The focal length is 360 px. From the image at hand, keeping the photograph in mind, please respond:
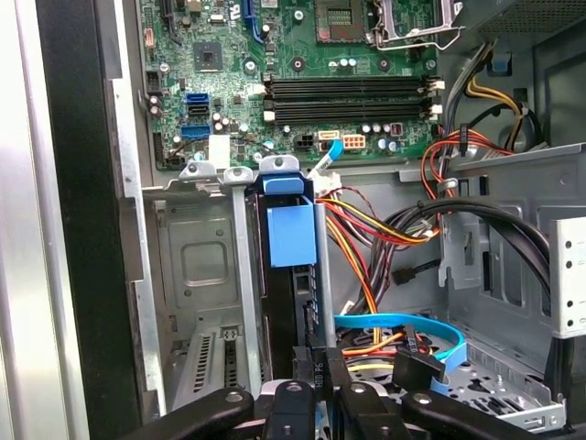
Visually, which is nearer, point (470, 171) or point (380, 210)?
point (470, 171)

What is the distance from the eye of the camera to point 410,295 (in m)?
0.343

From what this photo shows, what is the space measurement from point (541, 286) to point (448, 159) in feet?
0.415

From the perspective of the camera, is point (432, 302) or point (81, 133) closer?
point (81, 133)

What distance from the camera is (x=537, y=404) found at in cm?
19.2

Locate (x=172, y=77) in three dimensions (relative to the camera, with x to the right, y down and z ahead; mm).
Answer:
(-94, -116, 282)

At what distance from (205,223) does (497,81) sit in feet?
0.993

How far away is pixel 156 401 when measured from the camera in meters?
0.144

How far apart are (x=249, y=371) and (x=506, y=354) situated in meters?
0.198

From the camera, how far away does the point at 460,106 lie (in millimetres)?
336

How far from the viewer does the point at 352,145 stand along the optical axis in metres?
0.303

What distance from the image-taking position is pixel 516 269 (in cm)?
26.5

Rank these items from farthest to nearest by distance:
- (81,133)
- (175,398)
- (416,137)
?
1. (416,137)
2. (175,398)
3. (81,133)

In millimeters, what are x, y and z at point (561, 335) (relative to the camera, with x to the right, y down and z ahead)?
(136, 56, 182)

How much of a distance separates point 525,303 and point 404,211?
105 mm

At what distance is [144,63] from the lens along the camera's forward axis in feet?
0.910

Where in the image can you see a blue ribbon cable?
(396, 321)

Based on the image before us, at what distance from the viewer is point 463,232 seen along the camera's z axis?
286 mm
